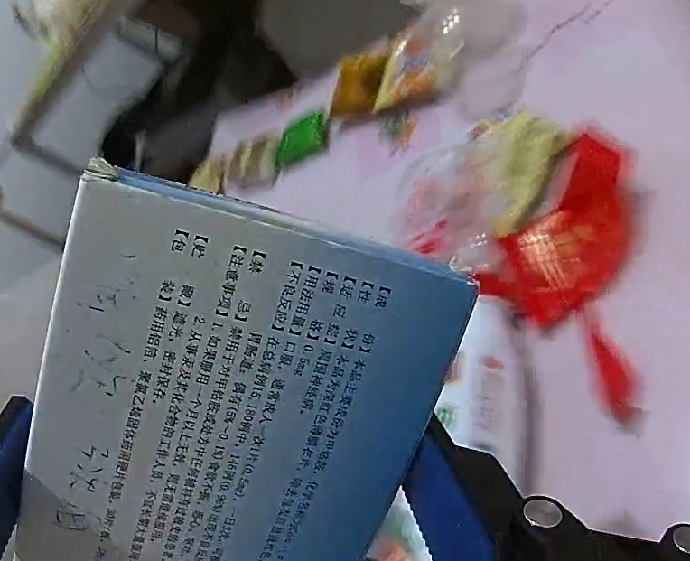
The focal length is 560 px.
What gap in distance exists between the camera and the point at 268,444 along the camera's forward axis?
3.77 inches

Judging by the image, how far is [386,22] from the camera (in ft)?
4.02

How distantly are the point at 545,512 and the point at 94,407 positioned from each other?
0.08 m

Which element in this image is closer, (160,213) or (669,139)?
(160,213)

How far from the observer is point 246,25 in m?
1.18

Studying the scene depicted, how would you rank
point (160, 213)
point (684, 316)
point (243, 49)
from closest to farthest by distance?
point (160, 213)
point (684, 316)
point (243, 49)

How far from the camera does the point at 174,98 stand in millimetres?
1126

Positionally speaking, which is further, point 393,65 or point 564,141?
point 393,65

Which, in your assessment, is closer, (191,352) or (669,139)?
(191,352)

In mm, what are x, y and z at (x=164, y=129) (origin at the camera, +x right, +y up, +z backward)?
(-395, 341, -1165)

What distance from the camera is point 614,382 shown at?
0.801 feet

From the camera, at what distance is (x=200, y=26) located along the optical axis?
1.22m

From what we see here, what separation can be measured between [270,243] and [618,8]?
370 millimetres

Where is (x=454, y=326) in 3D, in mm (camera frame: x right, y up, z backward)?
(20, -8, -100)

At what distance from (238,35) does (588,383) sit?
1.15 metres

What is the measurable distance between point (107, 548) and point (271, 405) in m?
0.04

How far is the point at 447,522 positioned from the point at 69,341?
75mm

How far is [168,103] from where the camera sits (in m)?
1.12

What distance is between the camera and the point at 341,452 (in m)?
0.10

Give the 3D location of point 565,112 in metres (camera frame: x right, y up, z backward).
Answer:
(0.149, 0.106, -0.333)

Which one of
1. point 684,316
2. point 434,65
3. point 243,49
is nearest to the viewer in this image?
point 684,316

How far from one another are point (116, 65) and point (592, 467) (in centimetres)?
177.8

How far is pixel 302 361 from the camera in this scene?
9.5cm
